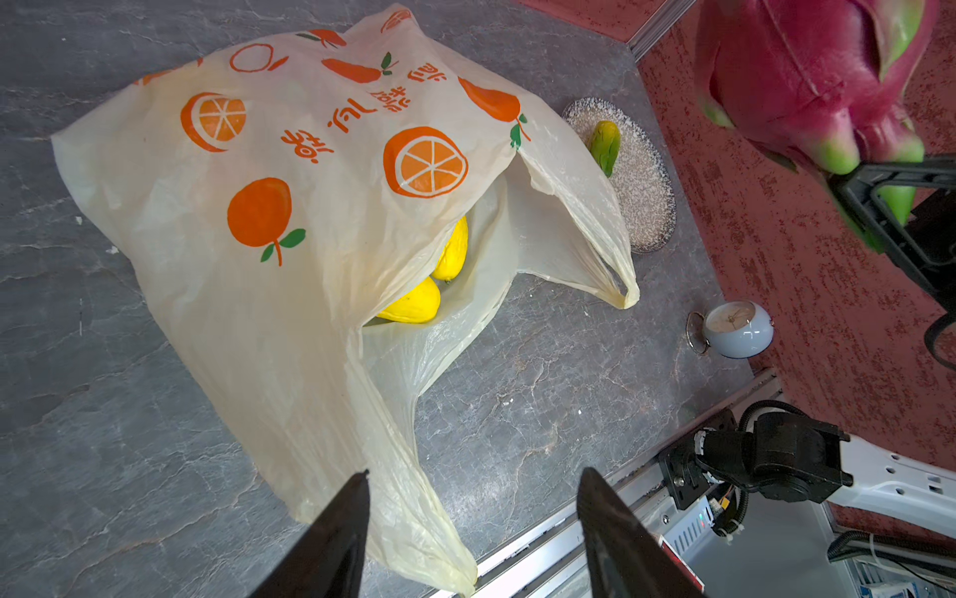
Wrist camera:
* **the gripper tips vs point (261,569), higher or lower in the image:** Higher.
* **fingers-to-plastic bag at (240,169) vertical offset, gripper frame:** Up: 61 mm.
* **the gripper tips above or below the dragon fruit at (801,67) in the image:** Below.
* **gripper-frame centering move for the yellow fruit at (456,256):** Left: 18 mm and down: 32 mm.
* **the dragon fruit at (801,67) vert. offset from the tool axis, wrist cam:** Up: 108 mm.
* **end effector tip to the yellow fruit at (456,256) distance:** 263 mm.
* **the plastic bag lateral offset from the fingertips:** Left: 143 mm.
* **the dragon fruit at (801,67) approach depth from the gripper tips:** 135 mm.
